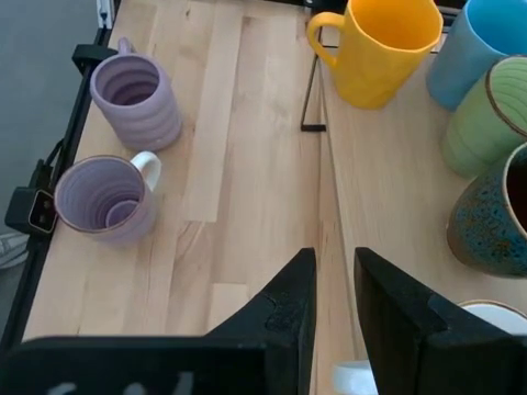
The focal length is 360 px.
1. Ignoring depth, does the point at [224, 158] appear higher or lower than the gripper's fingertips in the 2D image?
The point at [224, 158] is higher in the 2D image.
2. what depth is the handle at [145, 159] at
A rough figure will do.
40cm from the camera.
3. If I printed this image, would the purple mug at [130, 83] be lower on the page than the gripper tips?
No.
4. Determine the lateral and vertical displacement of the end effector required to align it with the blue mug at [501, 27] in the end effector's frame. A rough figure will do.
The sideways and vertical offset from the gripper's axis to the blue mug at [501, 27] is 19cm to the right and 9cm up.
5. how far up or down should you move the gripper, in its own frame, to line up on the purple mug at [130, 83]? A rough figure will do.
The gripper's vertical error to the purple mug at [130, 83], expressed in its own frame, is 4cm up.
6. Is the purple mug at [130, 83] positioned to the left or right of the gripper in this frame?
Hmm, left.
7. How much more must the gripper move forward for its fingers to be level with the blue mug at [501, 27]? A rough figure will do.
It's 30cm.
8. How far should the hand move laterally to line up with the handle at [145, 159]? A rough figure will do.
Roughly 19cm to the left for the handle at [145, 159].
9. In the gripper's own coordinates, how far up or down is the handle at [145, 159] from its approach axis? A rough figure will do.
The TCP, moving up or down in the end effector's frame to center on the handle at [145, 159], needs to go 4cm down.
